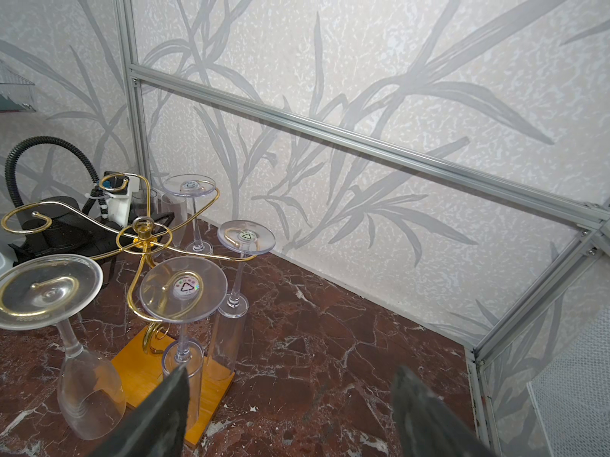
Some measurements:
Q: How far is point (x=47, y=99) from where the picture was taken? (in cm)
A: 61.6 cm
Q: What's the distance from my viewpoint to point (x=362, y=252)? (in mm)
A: 756 mm
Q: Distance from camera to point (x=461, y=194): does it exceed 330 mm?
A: yes
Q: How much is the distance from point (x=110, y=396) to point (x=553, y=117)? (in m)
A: 0.793 m
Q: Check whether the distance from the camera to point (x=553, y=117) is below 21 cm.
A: no
